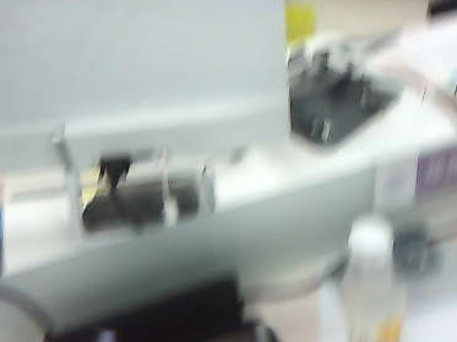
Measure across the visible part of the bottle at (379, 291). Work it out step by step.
Real size ≈ 6.1 cm
Opposite edges: (343, 295), (403, 289)
Apparent size = √((403 − 343)² + (295 − 289)²) = 60 px
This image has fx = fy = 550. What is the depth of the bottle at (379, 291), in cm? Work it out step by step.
Distance from the camera = focal length × real size / apparent size = 550 × 6.1 / 60 = 55.9 cm
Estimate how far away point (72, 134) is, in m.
0.743
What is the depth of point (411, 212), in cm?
74.9
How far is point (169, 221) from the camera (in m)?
0.685
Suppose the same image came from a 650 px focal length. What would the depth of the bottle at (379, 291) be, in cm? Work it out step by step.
Distance from the camera = focal length × real size / apparent size = 650 × 6.1 / 60 = 66.1 cm
